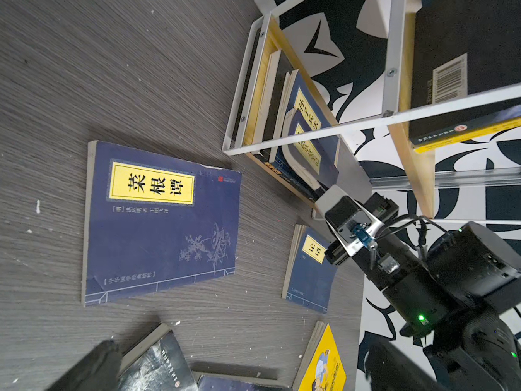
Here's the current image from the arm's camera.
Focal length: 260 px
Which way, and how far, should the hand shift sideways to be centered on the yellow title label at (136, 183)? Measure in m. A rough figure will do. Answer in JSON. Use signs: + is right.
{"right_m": -0.10}
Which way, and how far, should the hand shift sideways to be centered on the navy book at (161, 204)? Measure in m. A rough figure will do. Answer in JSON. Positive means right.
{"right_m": -0.08}
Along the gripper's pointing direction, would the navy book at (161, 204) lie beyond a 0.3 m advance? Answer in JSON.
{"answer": false}
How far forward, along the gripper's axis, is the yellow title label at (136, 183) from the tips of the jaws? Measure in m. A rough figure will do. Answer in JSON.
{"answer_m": 0.17}
